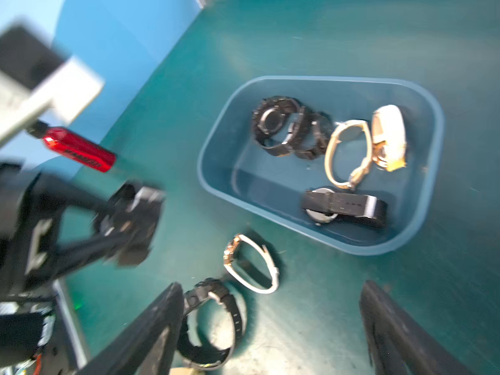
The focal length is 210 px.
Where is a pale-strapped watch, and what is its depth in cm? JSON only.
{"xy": [240, 238], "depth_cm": 26.1}
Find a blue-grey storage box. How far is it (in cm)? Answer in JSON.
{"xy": [263, 182], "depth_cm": 29.5}
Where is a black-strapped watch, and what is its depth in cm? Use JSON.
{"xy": [319, 121], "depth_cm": 25.4}
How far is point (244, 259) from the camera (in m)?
0.264
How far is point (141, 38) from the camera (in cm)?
54.1
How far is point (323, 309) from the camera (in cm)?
21.2
